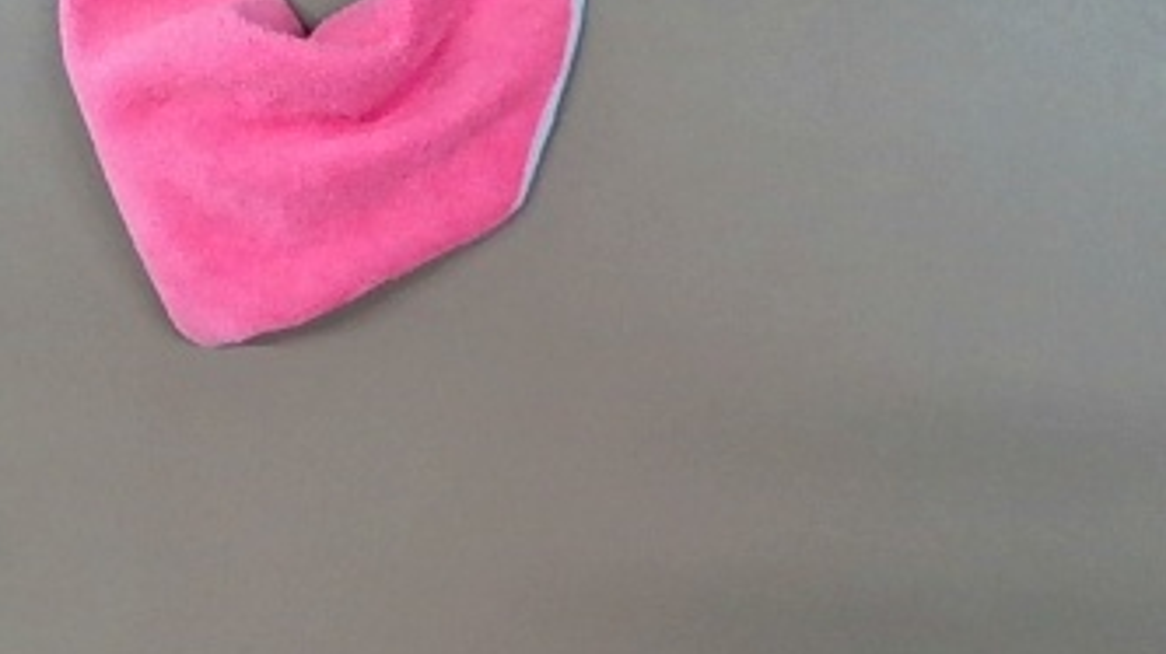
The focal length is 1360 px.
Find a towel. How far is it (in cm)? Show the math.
Pixel: (288, 162)
Opposite edges: (91, 139), (556, 114)
Span in pixels = sqrt((556 - 91)^2 + (139 - 114)^2) = 466 px
True span: about 18.7 cm
Distance = focal length * true span / span in pixels = 1360 * 18.7 / 466 = 54.6 cm
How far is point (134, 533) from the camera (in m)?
0.596
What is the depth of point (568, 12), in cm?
54.1
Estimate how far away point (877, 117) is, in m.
0.551
